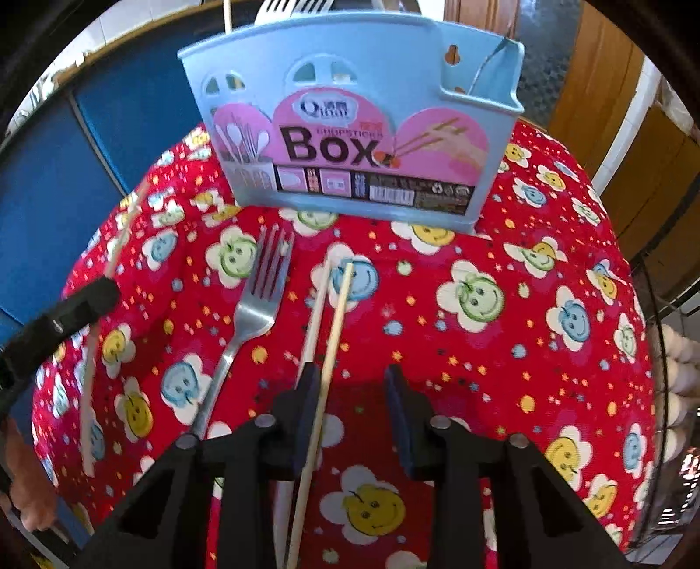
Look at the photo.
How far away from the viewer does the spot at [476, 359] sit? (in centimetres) Approximately 12.9 centimetres.
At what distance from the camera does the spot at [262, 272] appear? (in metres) Maybe 0.151 metres.
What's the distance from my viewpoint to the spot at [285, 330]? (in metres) About 0.140 metres.
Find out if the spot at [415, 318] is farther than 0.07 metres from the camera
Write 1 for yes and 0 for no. 1
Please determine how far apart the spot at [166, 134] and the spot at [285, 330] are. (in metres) About 0.602 metres.
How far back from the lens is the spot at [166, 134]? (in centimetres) Roughly 40.0 centimetres.
